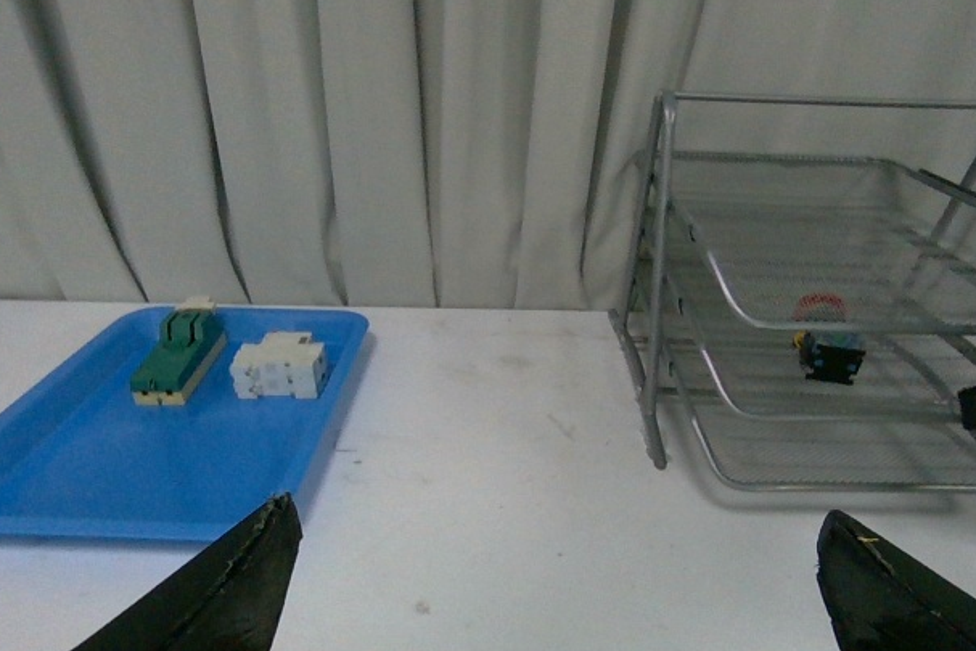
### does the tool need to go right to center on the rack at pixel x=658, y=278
Yes

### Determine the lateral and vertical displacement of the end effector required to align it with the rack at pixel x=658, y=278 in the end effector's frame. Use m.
0.119 m to the right and 0.113 m down

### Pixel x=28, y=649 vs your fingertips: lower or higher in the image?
Lower

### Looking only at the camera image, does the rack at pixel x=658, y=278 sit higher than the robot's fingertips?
Yes

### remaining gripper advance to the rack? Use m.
0.376 m

